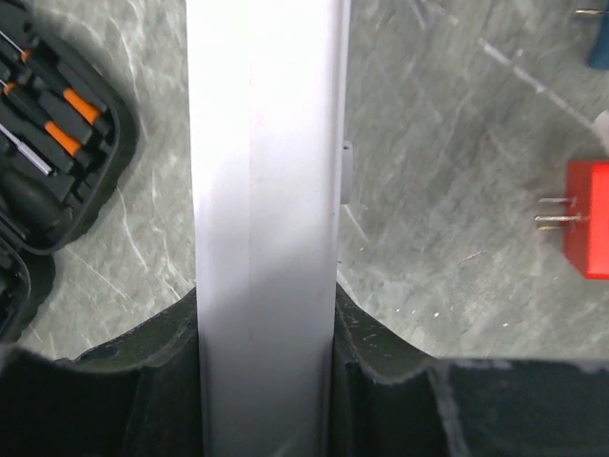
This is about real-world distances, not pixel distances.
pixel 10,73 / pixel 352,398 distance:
14.5 inches.
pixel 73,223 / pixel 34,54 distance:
5.1 inches.
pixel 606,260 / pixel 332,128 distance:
7.7 inches.
